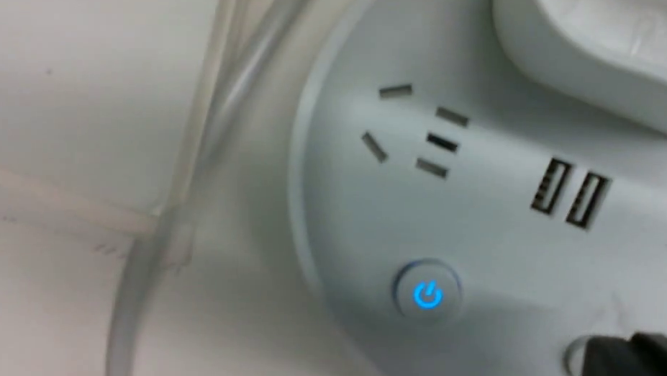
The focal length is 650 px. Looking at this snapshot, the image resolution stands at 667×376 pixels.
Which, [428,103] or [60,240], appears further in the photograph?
[60,240]

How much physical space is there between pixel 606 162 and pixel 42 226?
0.520ft

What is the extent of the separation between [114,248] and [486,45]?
12.2 centimetres

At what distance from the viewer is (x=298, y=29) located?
178mm

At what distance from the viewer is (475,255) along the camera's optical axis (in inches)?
5.95

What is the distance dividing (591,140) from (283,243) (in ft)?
0.295

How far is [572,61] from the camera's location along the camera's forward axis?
0.346 ft

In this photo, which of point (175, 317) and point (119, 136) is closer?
point (119, 136)

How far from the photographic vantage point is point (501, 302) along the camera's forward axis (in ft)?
0.497

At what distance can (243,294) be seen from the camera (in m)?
0.193

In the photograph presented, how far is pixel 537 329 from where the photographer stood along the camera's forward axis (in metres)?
0.151

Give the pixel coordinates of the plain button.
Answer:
[573,359]

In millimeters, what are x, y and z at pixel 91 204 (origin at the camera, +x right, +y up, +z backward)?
(-56, -4, -157)

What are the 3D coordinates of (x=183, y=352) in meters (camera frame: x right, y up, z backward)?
(-0.044, -0.049, -0.198)

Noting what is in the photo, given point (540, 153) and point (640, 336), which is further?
point (540, 153)

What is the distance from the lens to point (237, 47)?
0.571ft

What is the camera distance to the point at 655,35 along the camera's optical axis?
0.143m

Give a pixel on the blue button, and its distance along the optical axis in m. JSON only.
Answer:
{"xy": [428, 294], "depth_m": 0.152}

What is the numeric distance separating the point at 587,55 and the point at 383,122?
0.205ft
